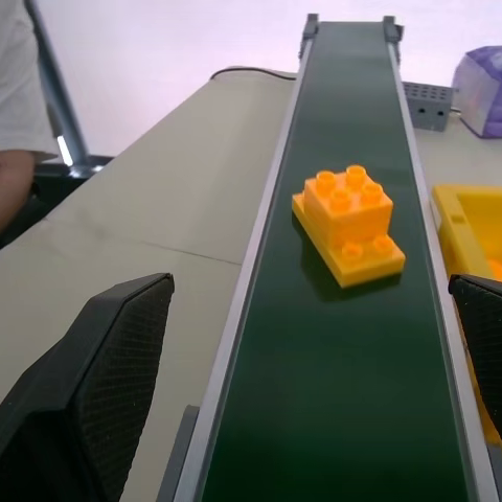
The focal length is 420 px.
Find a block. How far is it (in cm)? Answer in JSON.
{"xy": [348, 220], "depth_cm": 17.9}
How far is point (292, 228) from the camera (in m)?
0.212
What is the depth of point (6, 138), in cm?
62.3
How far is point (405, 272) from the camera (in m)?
0.188
